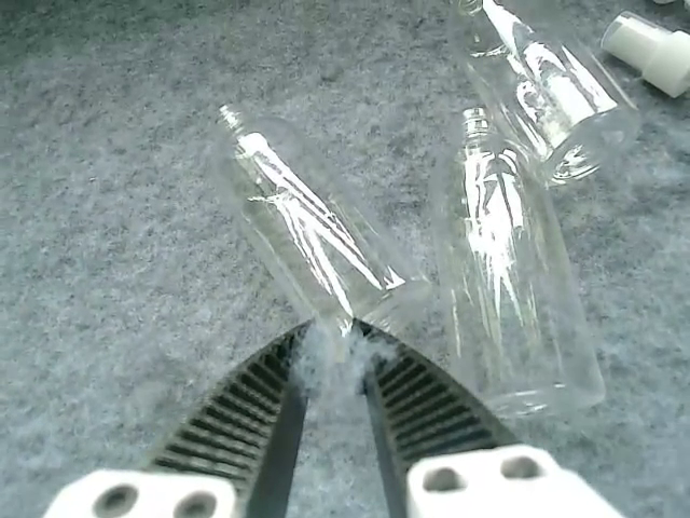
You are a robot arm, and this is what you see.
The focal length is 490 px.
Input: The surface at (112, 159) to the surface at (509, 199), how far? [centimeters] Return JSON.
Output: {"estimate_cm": 17.8}
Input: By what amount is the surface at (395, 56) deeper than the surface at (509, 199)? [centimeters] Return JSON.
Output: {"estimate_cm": 4.3}
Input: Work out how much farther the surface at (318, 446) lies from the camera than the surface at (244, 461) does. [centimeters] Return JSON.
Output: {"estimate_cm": 7.7}
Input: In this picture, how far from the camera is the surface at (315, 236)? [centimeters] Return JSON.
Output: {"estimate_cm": 18.4}
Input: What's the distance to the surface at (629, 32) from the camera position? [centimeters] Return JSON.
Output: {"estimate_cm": 21.7}
